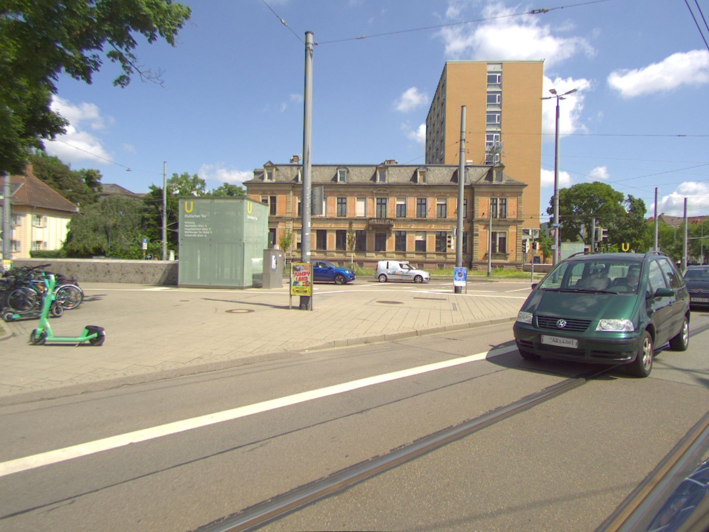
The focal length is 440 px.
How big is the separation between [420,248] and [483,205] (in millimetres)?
9302

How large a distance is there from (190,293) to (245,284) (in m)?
3.05

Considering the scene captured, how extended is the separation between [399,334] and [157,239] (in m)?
53.2

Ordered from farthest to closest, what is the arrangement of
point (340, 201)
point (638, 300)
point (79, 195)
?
point (79, 195) > point (340, 201) > point (638, 300)

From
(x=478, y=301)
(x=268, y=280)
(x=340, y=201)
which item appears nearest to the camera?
(x=478, y=301)

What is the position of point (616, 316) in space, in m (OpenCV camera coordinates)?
(3.54, 0.65, 6.01)

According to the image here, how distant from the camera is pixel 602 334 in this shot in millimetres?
5859

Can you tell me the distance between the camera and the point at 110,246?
53.3m

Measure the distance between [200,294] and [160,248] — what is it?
40.9m

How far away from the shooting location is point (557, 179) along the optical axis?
111 feet

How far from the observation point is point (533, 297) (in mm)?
7036

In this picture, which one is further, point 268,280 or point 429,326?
point 268,280

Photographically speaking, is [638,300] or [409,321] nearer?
[638,300]

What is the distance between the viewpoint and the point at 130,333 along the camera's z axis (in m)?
8.25

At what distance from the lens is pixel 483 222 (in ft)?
182

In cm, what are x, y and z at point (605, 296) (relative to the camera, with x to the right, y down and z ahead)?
(358, 42, 636)

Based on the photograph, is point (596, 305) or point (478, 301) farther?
point (478, 301)

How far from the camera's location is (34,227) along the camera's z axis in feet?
181

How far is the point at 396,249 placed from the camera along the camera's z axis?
5735 cm

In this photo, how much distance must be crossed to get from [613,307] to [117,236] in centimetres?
5771

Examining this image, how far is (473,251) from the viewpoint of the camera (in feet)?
183

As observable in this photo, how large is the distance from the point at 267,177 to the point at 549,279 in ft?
176

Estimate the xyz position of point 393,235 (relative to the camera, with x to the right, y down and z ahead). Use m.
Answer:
(5.05, -3.79, 57.00)
